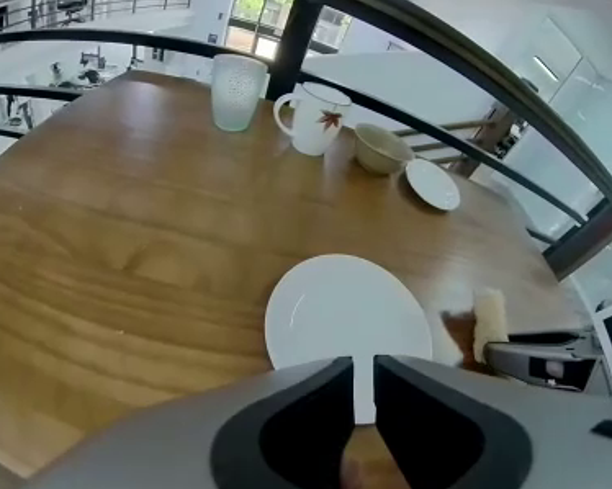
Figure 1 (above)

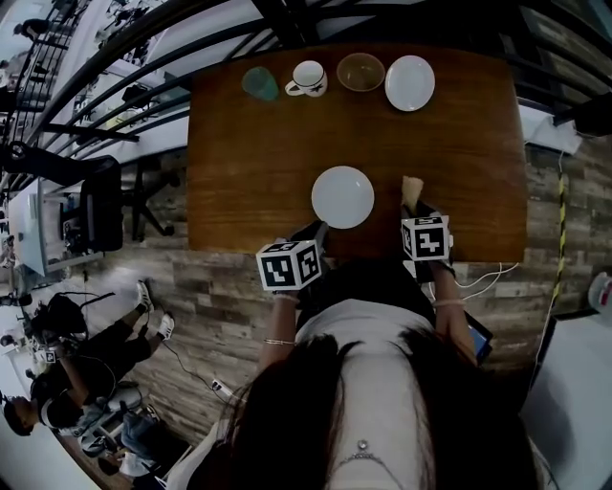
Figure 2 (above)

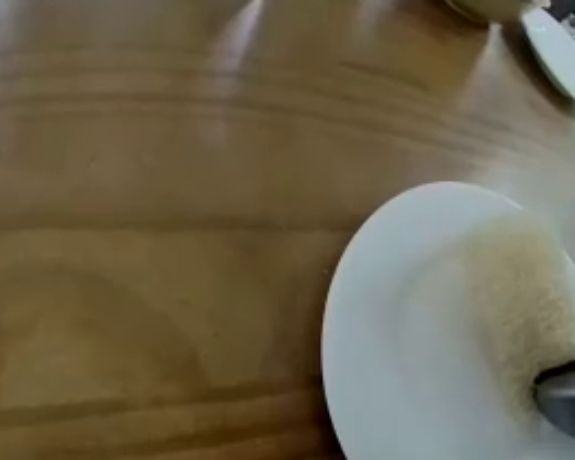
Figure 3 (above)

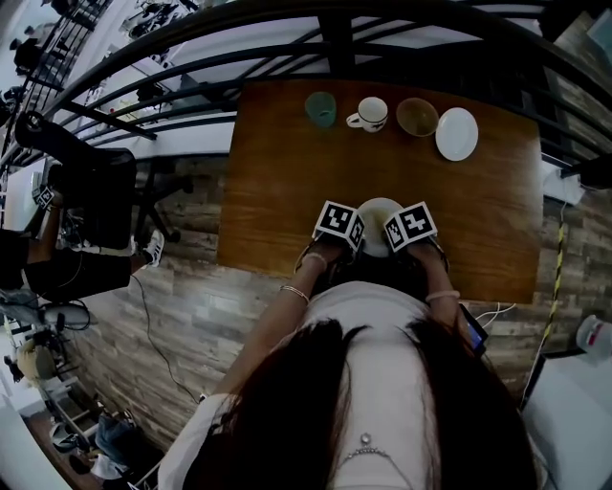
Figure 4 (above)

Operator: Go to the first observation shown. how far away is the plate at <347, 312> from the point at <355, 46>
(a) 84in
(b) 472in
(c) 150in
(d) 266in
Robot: (c)
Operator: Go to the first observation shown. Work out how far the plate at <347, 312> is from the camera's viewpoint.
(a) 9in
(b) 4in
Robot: (a)
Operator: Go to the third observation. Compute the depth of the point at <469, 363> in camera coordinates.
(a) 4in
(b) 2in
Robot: (a)
